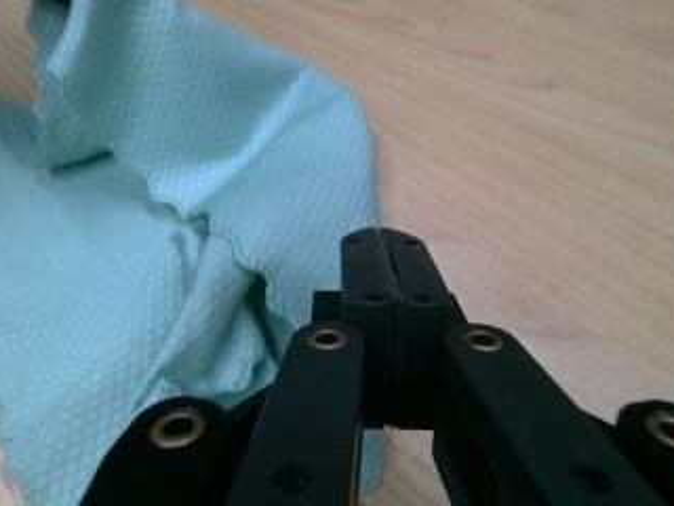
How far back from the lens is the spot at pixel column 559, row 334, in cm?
Maybe 13.3 centimeters.

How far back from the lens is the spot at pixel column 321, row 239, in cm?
Maybe 12.5 centimeters.

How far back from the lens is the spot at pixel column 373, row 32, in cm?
Maybe 22.9 centimeters.

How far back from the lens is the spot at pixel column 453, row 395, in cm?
Maybe 6.7 centimeters.

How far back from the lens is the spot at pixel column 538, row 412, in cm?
Maybe 5.6 centimeters.

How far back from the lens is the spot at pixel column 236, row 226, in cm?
Maybe 12.9 centimeters.

